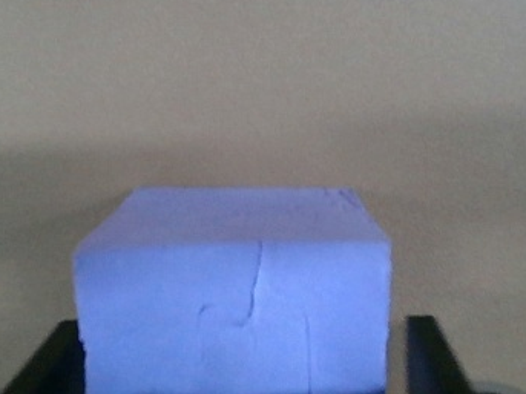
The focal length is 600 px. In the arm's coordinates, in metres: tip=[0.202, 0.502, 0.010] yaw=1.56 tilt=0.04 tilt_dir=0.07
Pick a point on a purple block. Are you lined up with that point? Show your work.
Purple block: at (233, 304)
Spot straight below the gripper: (251, 330)
Error right in the image ≈ -0.001 m
Error up in the image ≈ 0.029 m
Image right, in the arm's axes = (cos(yaw), sin(yaw)) = (cos(1.56), sin(1.56)) = (0.011, 1.000)
Image up, in the arm's axes = (-sin(yaw), cos(yaw)) = (-1.000, 0.011)
Move = error right * image right + error up * image up = -0.001 * (0.011, 1.000) + 0.029 * (-1.000, 0.011) = (-0.029, -0.001) m
New position = tip + move = (0.202, 0.502) + (-0.029, -0.001) = (0.173, 0.501) m
Length of the move = sqrt((-0.029)^2 + (-0.001)^2) = 0.029 m
Lined up (within 0.02 m)? 0.029 >= 0.02, so no
